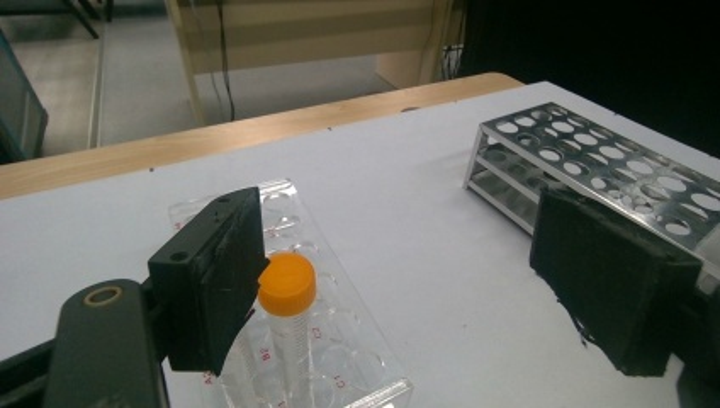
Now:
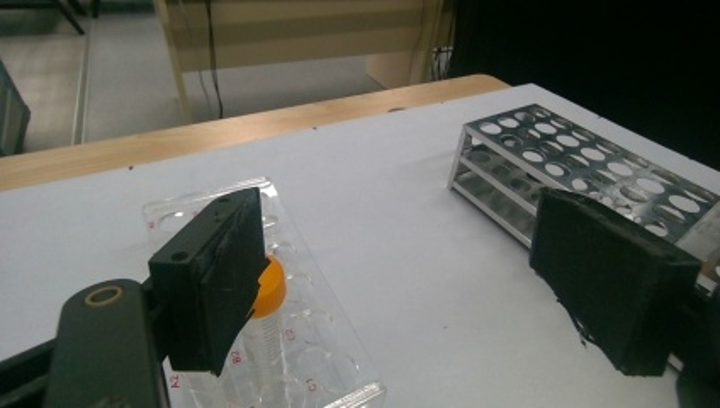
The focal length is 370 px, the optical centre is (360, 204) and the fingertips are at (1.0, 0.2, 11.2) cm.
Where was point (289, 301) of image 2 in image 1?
[316, 300]
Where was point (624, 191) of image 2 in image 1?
[644, 189]
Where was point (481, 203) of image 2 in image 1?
[497, 202]
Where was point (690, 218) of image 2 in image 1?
[713, 216]
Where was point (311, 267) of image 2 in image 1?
[334, 267]
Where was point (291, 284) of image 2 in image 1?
[318, 283]
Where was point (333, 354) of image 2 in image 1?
[359, 352]
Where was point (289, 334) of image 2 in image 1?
[316, 332]
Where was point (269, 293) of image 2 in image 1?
[300, 291]
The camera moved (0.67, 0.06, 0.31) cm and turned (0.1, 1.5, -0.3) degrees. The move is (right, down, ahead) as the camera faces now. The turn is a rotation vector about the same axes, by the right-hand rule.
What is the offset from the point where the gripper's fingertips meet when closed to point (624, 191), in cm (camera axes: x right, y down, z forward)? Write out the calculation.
Match in image 1: (644, 189)
Lens distortion: small
With the camera's turn undone = (644, 189) rotated by (-0.1, -1.5, 0.3) degrees = (629, 191)
Parallax in x = 629 - 624 = 5 px, too small to triangulate
Estimated depth: about 26.3 cm
Right of the camera: about 19.0 cm
Down from the camera: about -0.9 cm
From the fingertips = (right, down, depth) - fingertips = (19.0, -0.9, 26.3) - (1.0, 0.2, 11.2) = (18.0, -1.1, 15.1) cm
Between the fingers? no
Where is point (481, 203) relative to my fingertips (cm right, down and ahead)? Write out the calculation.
Match in image 1: (497, 202)
Lens distortion: small
With the camera's turn undone = (497, 202) rotated by (-0.1, -1.5, 0.3) degrees = (486, 203)
Parallax in x = 486 - 481 = 5 px, too small to triangulate
Estimated depth: about 33.8 cm
Right of the camera = (x - centre x) * depth / focal length = (481 - 360) * 33.8 / 370 = 11.1 cm
Down from the camera = (y - centre y) * depth / focal length = (203 - 204) * 33.8 / 370 = -0.1 cm
From the fingertips = (right, down, depth) - fingertips = (11.1, -0.1, 33.8) - (1.0, 0.2, 11.2) = (10.1, -0.3, 22.6) cm
Between the fingers? no
